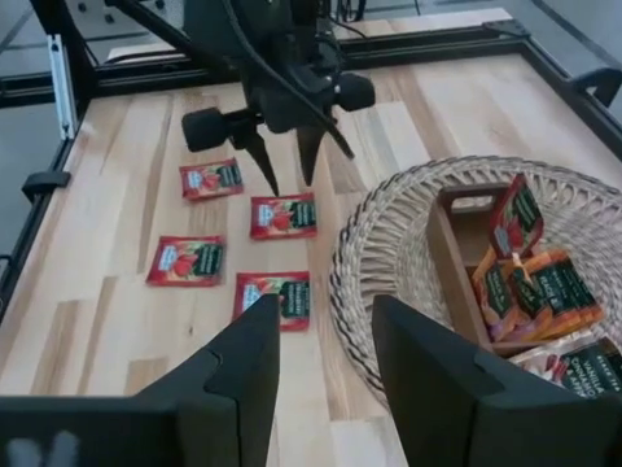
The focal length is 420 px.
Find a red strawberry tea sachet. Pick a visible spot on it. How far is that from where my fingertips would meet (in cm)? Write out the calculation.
Where the fingertips would meet: at (326, 307), depth ≈ 10.9 cm
Red strawberry tea sachet: at (185, 266), depth ≈ 45.1 cm
Forward = object depth - fingertip depth = 45.1 - 10.9 = 34.2 cm
Right of the fingertips ≈ -11.8 cm
Down from the fingertips ≈ 1.4 cm
Total distance = √(forward² + right² + down²) = √(34.2² + (-11.8)² + 1.4²) = 36.2 cm
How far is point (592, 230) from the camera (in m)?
0.443
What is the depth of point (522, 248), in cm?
37.1
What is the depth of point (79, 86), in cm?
67.3
